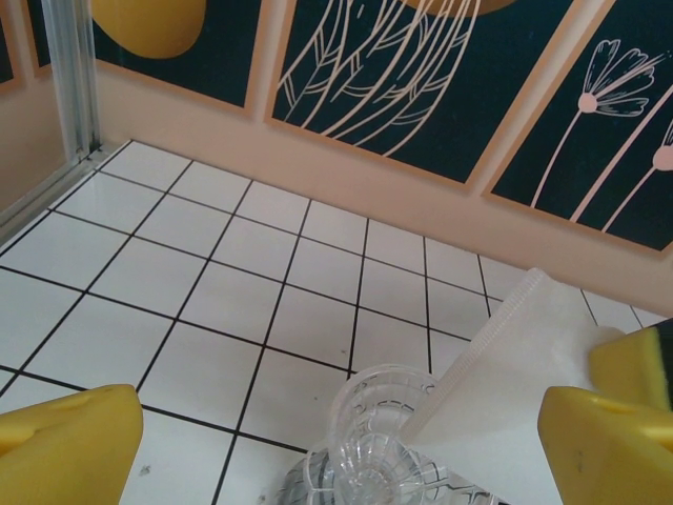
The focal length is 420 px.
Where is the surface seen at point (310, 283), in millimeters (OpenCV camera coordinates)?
(-31, 38, 549)

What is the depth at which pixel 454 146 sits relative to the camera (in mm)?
602

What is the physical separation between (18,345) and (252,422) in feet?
0.750

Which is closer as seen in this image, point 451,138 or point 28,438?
point 28,438

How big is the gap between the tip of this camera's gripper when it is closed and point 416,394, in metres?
0.204

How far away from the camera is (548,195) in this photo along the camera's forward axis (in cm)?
63.2

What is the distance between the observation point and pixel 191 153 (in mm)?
661

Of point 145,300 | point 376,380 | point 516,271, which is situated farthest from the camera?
point 516,271

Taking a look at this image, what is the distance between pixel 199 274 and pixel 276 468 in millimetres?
243

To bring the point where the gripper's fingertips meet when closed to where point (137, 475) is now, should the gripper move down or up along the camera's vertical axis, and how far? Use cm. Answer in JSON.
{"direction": "down", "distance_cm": 14.5}

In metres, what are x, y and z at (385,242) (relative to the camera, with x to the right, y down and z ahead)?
(0.081, -0.020, 0.661)

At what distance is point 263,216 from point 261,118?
14.3 cm

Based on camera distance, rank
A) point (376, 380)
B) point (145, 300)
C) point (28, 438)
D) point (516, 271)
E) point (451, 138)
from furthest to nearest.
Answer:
point (516, 271) > point (451, 138) > point (145, 300) > point (376, 380) > point (28, 438)

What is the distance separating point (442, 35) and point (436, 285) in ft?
1.104

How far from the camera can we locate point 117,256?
48.8 cm

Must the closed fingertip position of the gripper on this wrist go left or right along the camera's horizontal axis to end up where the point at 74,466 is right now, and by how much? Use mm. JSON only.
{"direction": "left", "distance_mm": 47}

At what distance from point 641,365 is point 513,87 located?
0.499m

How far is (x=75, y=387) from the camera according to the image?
371 mm

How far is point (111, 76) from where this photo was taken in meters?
0.598

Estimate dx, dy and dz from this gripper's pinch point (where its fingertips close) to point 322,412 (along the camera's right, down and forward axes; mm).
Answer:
(-14, 127, 330)

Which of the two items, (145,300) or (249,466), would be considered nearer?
(249,466)

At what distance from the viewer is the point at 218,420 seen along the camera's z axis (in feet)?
1.270

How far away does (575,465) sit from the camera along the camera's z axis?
0.082 metres

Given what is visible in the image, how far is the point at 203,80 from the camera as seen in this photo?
1.922 feet

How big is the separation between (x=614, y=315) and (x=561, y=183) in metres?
0.266

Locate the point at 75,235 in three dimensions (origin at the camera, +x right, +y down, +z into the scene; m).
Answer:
(-0.309, -0.024, 0.492)

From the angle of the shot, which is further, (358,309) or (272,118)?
(272,118)
